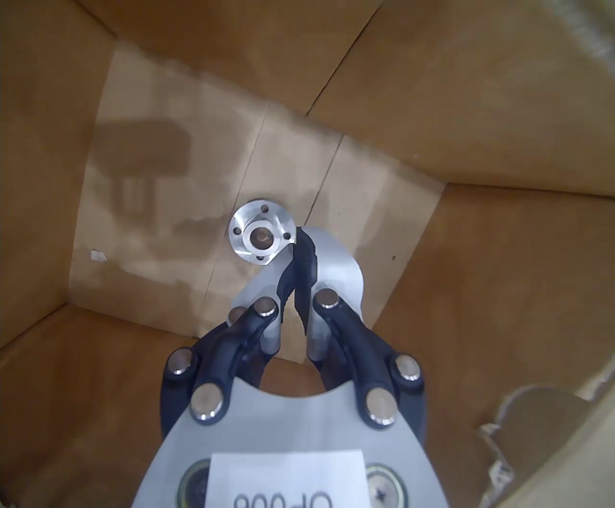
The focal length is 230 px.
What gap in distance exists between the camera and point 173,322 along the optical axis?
216 mm

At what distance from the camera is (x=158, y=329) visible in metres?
0.215

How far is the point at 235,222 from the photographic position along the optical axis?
0.625 ft

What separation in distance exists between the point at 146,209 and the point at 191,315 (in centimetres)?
10.2

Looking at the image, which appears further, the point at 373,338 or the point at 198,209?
the point at 198,209

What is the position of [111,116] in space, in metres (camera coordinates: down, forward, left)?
(-0.097, 0.163, 0.137)

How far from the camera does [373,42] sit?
0.240ft

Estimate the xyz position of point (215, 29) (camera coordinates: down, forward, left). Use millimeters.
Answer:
(-99, 99, 37)

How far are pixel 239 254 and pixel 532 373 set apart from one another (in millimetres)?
203

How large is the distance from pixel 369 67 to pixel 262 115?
108 millimetres

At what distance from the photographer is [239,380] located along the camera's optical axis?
0.211ft

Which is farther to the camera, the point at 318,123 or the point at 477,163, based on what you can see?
the point at 318,123

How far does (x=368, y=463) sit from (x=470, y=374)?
137mm

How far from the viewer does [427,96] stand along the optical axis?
91 millimetres

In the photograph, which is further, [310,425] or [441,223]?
[441,223]

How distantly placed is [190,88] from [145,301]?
0.594 ft

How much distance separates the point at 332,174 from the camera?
0.195 metres

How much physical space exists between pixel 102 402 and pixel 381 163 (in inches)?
10.64

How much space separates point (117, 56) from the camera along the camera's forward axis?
0.497 ft

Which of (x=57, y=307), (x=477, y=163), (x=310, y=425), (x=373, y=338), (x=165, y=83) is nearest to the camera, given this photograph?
(x=310, y=425)

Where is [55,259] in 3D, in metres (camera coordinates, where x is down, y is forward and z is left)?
(0.009, 0.169, 0.186)

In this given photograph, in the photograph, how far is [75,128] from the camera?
146 mm

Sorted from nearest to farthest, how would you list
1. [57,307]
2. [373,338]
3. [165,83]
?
[373,338]
[165,83]
[57,307]
